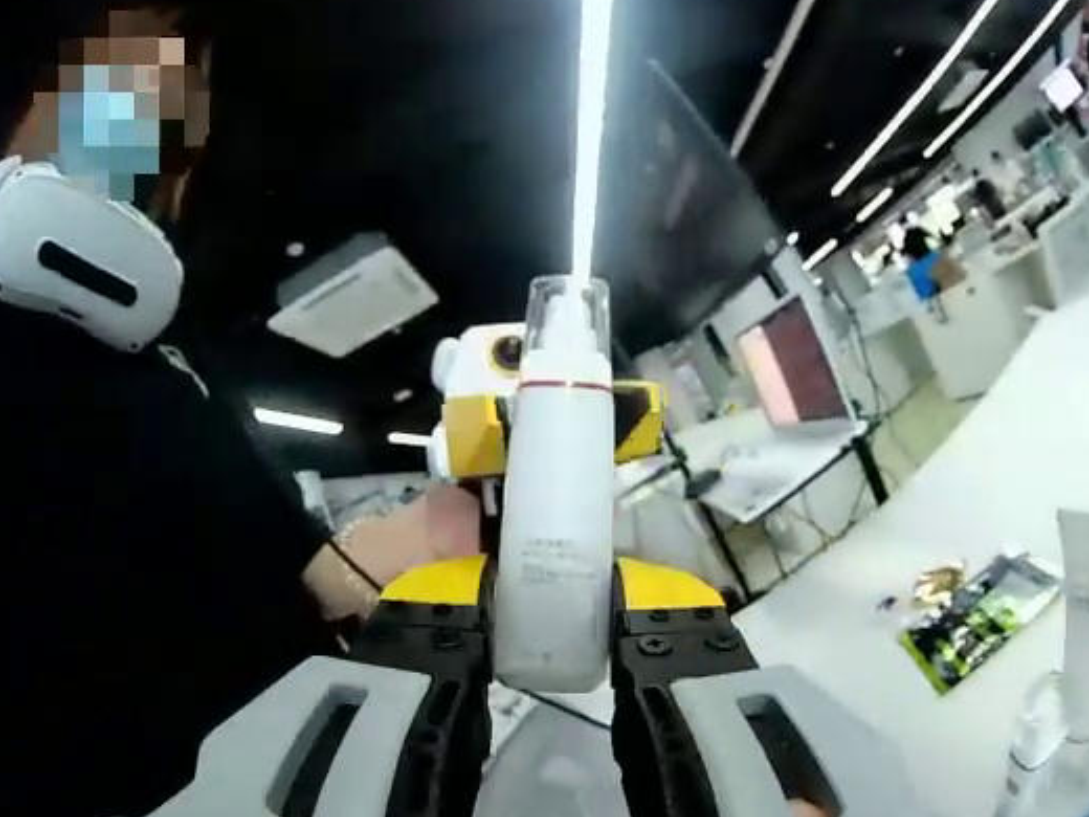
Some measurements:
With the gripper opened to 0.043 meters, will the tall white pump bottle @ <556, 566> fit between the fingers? Yes.
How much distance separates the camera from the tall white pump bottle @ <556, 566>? The camera is 3.7 inches from the tall white pump bottle @ <556, 566>.
